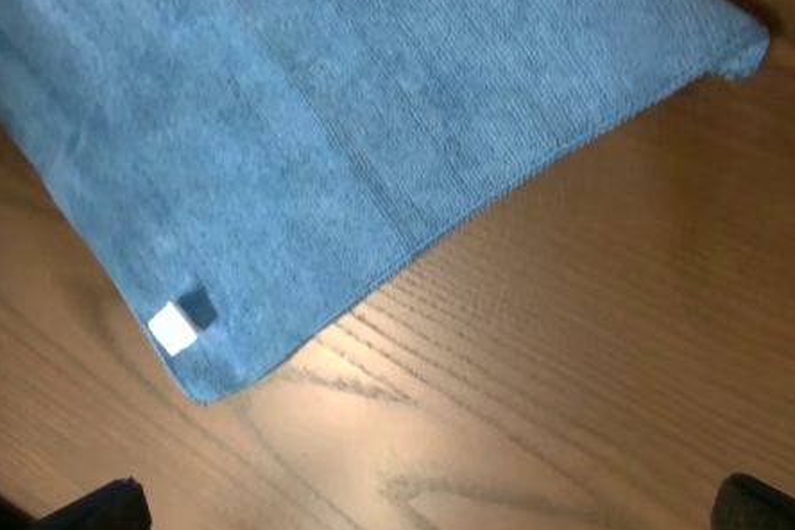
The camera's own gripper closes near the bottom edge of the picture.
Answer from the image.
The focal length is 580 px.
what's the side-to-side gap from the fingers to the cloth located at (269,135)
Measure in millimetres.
66 millimetres to the left.
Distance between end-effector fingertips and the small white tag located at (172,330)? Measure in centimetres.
Approximately 22.9 centimetres.
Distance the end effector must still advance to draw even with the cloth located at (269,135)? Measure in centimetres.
Approximately 18.4 centimetres.
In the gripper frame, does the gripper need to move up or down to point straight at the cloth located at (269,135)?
Up.
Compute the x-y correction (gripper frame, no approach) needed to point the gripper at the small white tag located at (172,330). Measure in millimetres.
124 millimetres to the left; 57 millimetres down.
